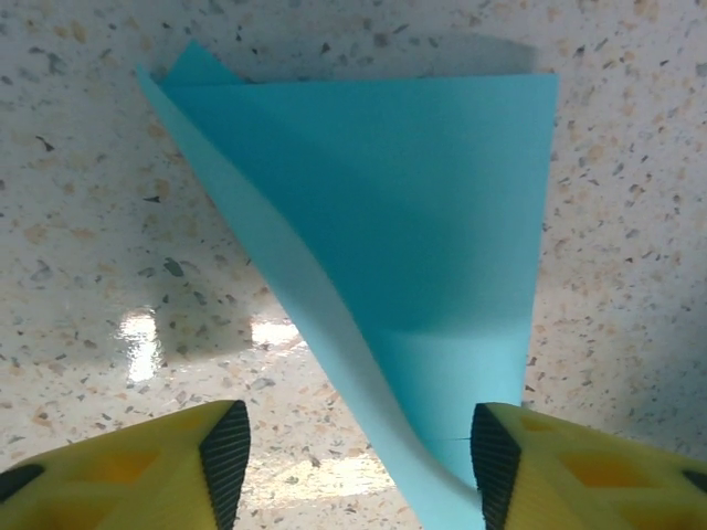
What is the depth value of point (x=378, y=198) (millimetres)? 101 mm
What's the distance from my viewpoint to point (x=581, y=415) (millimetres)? 144 mm
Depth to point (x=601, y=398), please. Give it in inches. 5.6 in
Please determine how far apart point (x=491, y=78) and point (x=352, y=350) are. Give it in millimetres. 74 mm
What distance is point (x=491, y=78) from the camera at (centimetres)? 9.6 cm
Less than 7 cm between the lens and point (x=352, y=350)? no
